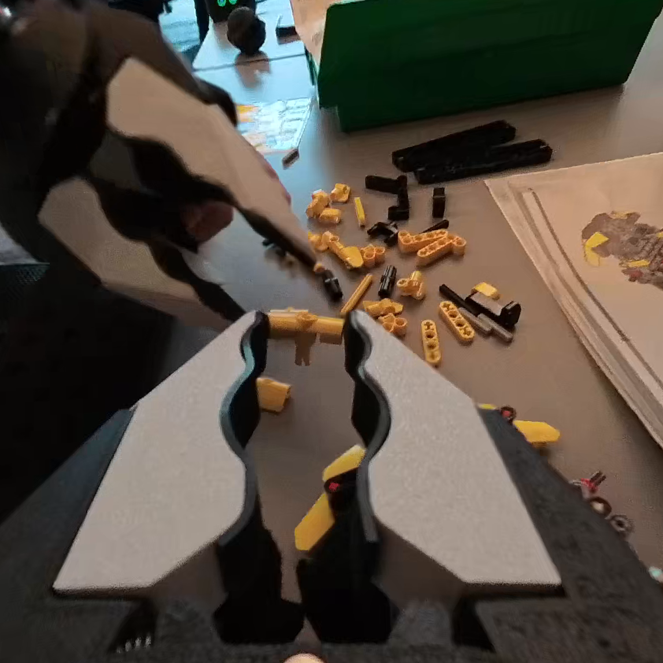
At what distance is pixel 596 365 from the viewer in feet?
0.793

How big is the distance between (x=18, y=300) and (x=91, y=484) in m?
0.356

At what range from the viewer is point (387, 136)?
1.456 ft

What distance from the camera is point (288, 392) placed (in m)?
0.239

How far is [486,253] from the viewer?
313 millimetres

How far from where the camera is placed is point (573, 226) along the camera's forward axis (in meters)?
0.319

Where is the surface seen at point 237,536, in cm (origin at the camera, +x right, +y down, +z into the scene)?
(-1.4, 3.1, 6.7)

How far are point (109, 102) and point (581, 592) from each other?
7.87 inches

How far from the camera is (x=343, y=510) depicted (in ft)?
0.610

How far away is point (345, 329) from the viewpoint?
0.144 m

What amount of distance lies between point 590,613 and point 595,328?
22.2cm

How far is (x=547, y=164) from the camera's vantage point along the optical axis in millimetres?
382

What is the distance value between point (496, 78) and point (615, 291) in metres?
0.260

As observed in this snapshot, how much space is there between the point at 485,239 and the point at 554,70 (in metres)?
0.223

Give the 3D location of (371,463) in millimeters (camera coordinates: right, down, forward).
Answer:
(7, 24, 80)

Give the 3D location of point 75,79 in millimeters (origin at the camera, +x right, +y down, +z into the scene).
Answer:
(-94, -91, 175)

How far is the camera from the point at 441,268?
0.307 meters
